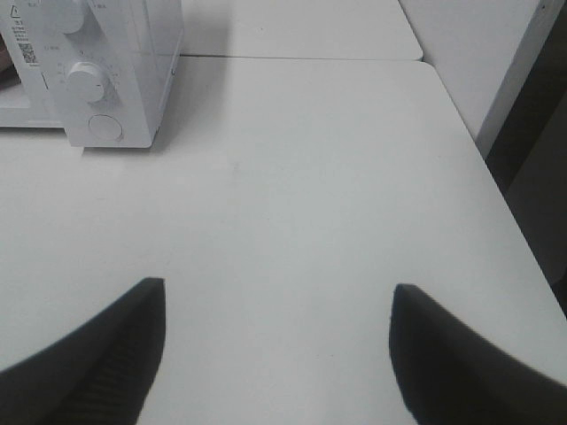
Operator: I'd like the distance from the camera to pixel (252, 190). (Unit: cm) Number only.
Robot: 50.2
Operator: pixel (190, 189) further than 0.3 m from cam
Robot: Yes
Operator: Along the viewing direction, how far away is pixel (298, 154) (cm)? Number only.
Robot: 55.0
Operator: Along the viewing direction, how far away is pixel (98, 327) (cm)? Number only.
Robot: 8.5
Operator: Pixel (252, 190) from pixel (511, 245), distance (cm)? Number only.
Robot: 28.0
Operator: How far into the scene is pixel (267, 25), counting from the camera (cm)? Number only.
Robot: 78.7
